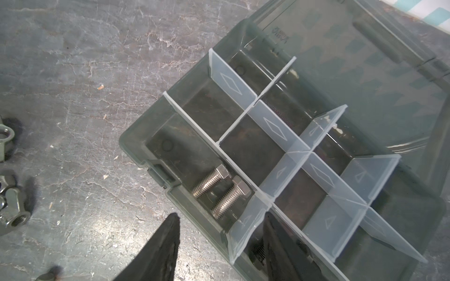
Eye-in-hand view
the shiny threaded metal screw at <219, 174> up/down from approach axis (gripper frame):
0.033 m down
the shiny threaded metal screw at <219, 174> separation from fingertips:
0.089 m
